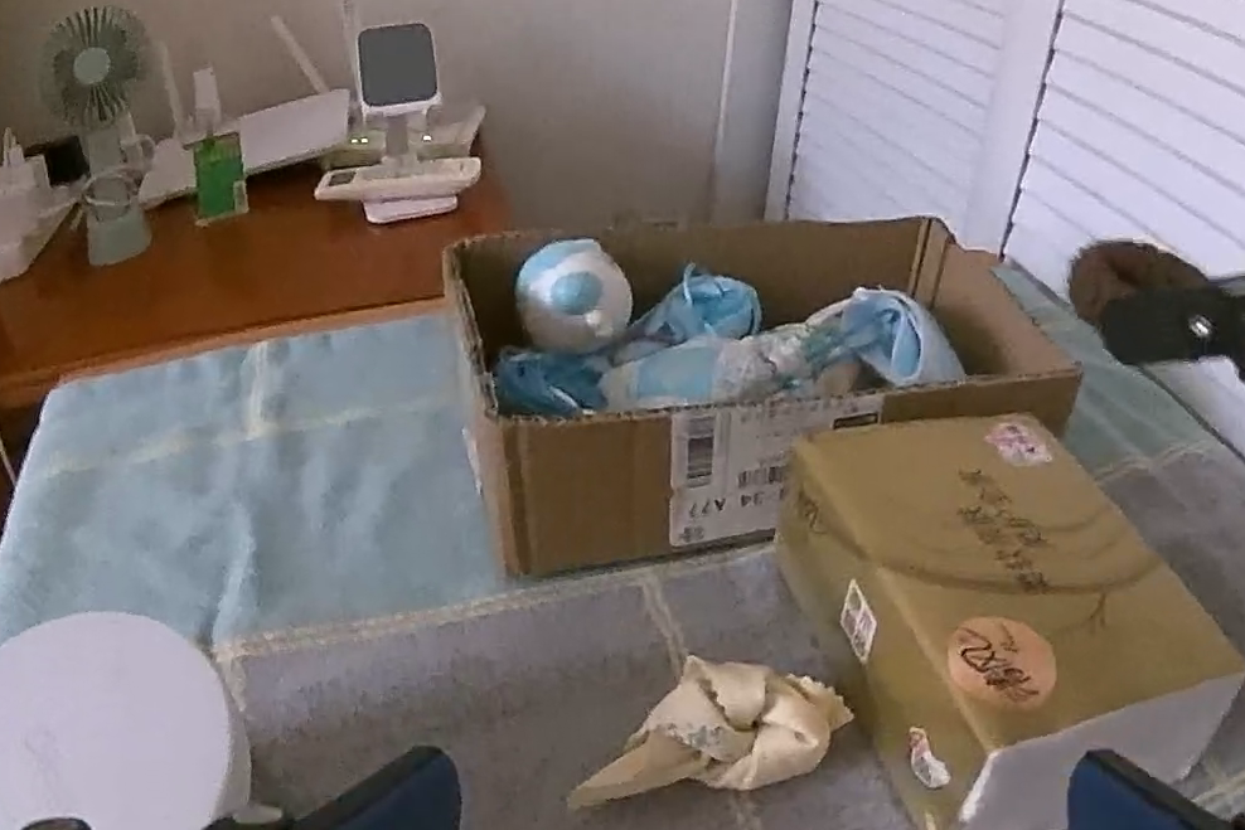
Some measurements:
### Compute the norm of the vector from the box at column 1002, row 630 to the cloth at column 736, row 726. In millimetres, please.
77 millimeters

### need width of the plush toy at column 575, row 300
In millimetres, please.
44 millimeters

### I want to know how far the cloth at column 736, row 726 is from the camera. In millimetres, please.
255 millimeters

